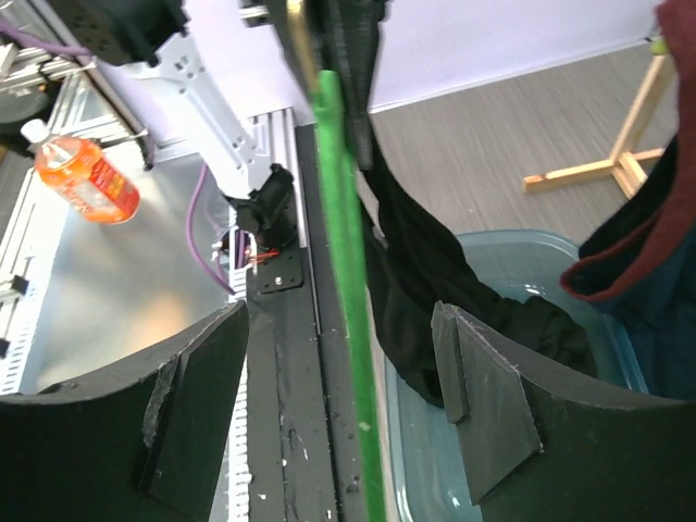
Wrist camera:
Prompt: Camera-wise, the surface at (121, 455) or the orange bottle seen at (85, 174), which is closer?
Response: surface at (121, 455)

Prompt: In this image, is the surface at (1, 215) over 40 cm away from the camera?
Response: Yes

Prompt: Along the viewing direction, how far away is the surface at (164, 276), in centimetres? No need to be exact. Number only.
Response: 69

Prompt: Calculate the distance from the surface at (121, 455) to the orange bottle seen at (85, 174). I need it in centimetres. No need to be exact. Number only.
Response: 72

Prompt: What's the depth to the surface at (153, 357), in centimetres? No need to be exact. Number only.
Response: 9

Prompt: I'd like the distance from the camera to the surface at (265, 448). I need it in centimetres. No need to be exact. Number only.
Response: 52

